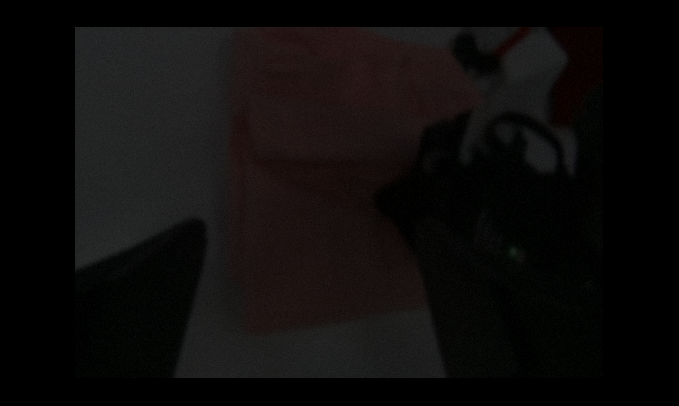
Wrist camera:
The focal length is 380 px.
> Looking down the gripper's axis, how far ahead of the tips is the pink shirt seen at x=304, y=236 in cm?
7 centimetres
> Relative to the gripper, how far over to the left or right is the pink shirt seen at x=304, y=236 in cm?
1 centimetre left
